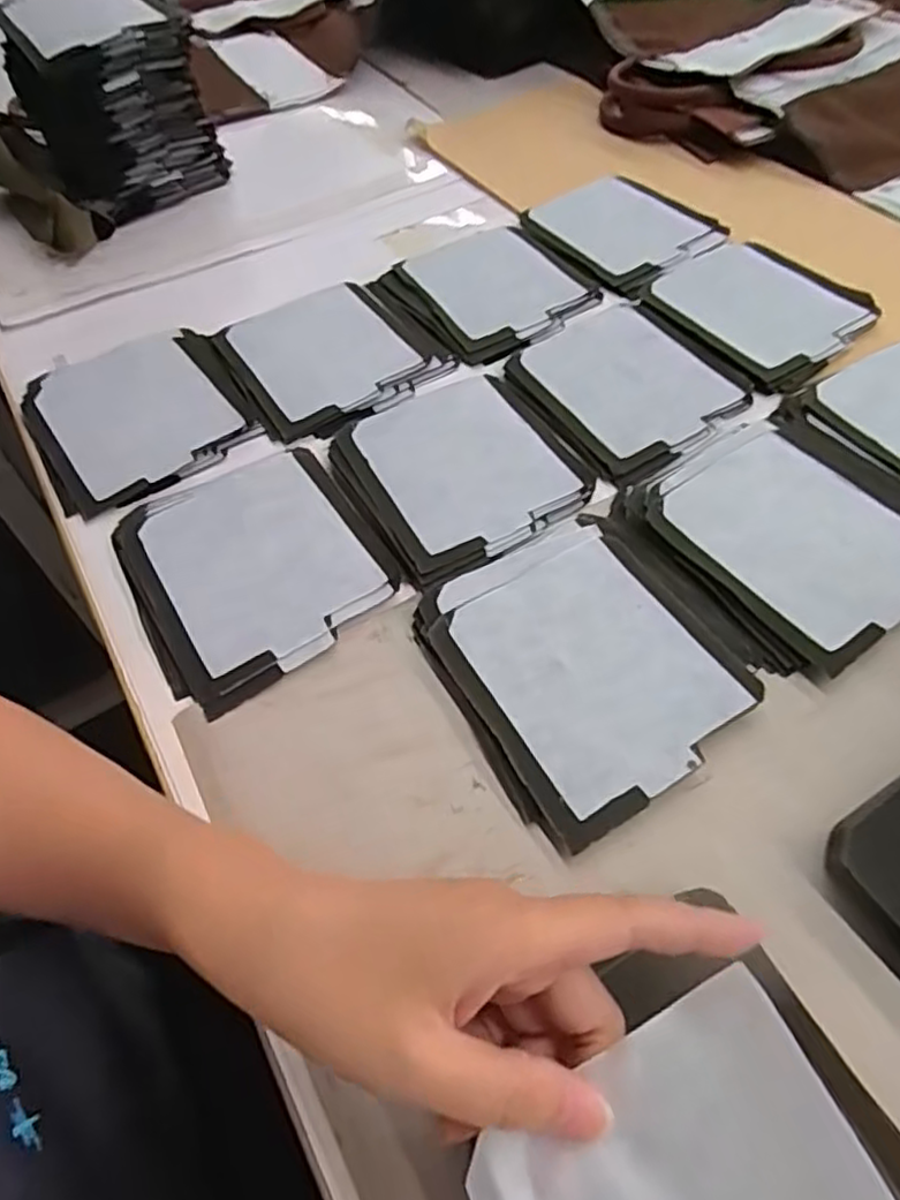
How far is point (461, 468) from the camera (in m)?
0.47
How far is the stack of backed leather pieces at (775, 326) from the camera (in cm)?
56.4
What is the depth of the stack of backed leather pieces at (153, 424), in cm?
52.3
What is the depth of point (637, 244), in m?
0.63
